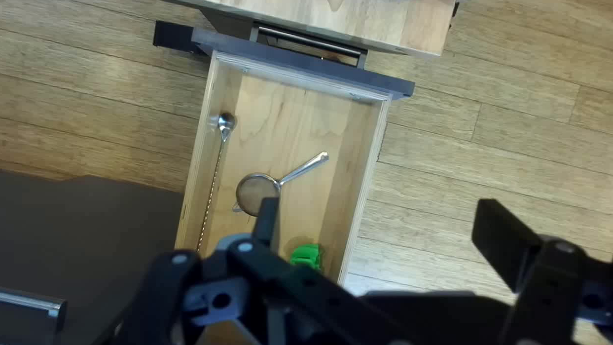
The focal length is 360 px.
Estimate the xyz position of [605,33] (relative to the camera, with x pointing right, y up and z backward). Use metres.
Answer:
(1.018, 0.472, -1.230)

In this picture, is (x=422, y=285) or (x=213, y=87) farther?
(x=422, y=285)

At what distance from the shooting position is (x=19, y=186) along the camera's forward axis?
2.842 ft

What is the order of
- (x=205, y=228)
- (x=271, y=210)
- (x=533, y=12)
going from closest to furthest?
(x=271, y=210) → (x=205, y=228) → (x=533, y=12)

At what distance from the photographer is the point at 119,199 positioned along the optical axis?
0.955 metres

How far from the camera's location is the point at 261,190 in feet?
2.051

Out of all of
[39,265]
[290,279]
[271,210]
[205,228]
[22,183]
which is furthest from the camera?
[22,183]

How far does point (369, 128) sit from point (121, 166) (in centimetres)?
95.7

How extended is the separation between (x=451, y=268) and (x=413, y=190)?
0.337m

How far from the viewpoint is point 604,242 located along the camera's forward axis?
1344 mm

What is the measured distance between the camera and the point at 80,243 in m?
0.620

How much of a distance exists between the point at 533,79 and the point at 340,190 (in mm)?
1008

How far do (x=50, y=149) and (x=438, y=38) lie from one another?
1.245 metres

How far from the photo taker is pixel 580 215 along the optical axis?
132.5cm

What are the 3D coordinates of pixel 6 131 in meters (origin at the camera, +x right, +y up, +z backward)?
(-0.977, 0.134, -1.185)

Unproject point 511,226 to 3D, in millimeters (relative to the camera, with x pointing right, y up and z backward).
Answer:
(76, -20, -133)

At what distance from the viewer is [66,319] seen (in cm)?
40.8

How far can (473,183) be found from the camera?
4.245 ft

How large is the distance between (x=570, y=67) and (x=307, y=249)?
1206 millimetres

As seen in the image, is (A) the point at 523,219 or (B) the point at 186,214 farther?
(A) the point at 523,219

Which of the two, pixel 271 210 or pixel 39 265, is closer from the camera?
pixel 271 210

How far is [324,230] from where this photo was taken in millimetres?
643

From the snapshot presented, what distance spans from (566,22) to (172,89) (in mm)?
1333
